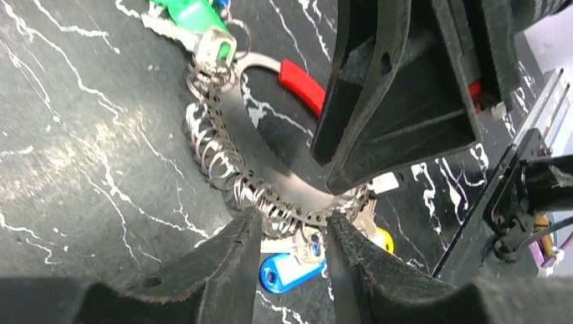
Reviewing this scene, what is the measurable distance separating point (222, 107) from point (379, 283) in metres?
0.170

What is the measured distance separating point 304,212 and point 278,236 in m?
0.023

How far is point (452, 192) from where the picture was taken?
1.122 feet

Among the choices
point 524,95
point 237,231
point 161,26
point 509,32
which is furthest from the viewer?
point 524,95

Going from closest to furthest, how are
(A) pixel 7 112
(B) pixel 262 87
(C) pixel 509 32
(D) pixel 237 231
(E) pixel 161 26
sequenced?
(D) pixel 237 231 → (C) pixel 509 32 → (A) pixel 7 112 → (E) pixel 161 26 → (B) pixel 262 87

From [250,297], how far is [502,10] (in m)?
0.136

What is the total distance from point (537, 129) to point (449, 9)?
17.39 inches

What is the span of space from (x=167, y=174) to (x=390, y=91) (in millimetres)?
120

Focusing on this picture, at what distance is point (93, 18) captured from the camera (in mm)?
189

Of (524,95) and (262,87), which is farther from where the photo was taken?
(524,95)

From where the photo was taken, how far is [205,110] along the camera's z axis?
213 mm

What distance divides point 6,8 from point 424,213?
0.308 meters

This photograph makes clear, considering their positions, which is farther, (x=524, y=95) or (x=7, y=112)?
(x=524, y=95)

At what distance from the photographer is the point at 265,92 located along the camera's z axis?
240 mm

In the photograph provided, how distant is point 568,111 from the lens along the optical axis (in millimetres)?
573

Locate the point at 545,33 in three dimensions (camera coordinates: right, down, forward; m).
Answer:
(0.417, -0.206, 0.566)

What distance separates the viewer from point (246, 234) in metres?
0.109

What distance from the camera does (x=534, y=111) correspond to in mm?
498

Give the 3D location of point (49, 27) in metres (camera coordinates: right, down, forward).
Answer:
(-0.113, -0.064, 0.176)

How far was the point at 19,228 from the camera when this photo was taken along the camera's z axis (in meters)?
0.154

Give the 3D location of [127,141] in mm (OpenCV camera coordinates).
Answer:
(-80, -10, 185)

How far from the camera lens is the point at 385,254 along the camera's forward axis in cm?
9.4

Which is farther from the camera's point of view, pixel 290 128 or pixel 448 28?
pixel 290 128
